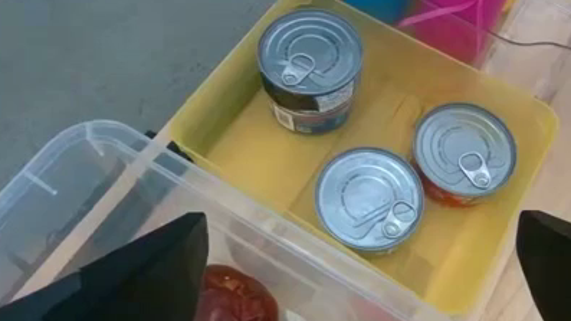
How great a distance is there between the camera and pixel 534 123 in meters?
0.360

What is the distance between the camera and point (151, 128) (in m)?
1.449

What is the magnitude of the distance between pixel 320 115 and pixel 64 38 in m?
1.517

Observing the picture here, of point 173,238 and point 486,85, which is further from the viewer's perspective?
point 486,85

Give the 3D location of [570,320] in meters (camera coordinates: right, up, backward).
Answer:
(0.054, -0.030, -0.084)

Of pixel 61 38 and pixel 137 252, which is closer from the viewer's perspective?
pixel 137 252

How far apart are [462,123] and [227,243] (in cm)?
22.2

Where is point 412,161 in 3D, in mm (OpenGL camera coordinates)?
(111, -1, -400)

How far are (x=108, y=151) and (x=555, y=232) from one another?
24.4 cm

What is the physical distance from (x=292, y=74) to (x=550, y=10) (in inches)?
12.20

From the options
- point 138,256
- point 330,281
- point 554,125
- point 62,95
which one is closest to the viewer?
point 138,256

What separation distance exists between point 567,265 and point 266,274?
0.239 meters

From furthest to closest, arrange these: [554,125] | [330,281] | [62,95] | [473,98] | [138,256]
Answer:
[62,95] → [473,98] → [554,125] → [330,281] → [138,256]

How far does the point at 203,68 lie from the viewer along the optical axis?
1.532 m

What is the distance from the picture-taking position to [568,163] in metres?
0.397

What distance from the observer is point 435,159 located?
375 millimetres

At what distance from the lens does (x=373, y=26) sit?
395 millimetres

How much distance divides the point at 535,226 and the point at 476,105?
1.041 ft

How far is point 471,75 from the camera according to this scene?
37.0cm

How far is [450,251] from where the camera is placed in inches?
14.63

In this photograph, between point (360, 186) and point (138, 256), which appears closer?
point (138, 256)

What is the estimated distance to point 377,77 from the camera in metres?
0.440

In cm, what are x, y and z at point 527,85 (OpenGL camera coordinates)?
(23.7, 7.3, -43.4)
